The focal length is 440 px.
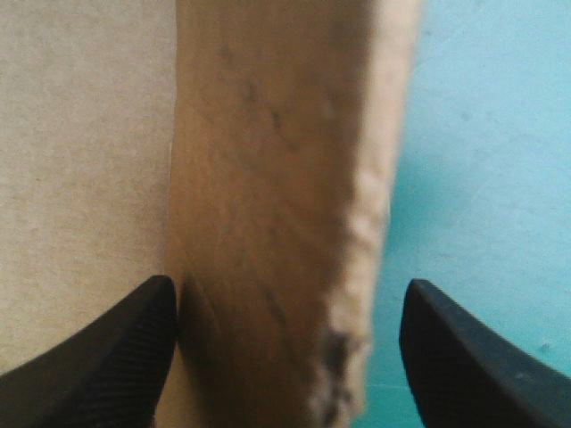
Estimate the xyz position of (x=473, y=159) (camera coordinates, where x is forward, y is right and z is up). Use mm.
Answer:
(142, 60, 11)

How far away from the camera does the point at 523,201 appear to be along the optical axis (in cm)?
14.5

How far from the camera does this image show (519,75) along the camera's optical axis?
13.4 centimetres

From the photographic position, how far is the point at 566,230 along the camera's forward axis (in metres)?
0.146

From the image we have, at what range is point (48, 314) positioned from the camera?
0.160 meters

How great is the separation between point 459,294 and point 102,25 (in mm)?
145

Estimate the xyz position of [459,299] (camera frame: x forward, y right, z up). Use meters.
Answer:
(0.157, 0.062, -0.037)

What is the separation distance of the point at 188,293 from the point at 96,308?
0.169 feet

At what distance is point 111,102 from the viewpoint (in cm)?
13.7

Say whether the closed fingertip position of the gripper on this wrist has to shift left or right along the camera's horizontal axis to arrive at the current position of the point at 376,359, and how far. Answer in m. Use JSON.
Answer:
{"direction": "right", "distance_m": 0.033}

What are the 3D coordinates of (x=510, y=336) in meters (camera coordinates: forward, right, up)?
(0.159, 0.081, -0.051)

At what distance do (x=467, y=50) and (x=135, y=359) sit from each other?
0.401 ft

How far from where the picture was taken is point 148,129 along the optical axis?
0.139 metres

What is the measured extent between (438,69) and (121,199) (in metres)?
0.108

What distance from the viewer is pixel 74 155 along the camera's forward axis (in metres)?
0.142

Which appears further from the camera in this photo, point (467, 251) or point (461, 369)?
point (467, 251)

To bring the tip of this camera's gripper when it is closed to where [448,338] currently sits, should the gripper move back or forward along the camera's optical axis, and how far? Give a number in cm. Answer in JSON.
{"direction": "back", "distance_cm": 3.0}

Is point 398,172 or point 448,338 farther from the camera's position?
point 398,172

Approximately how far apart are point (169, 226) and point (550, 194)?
0.123 m

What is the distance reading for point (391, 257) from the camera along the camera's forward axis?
0.154m

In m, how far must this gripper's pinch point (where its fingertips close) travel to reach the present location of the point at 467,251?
0.068

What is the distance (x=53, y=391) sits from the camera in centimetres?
6.7

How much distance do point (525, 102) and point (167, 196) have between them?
11.6 cm

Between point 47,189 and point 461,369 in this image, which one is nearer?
point 461,369

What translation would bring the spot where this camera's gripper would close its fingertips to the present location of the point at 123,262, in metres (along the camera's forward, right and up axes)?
(0.029, -0.057, 0.008)
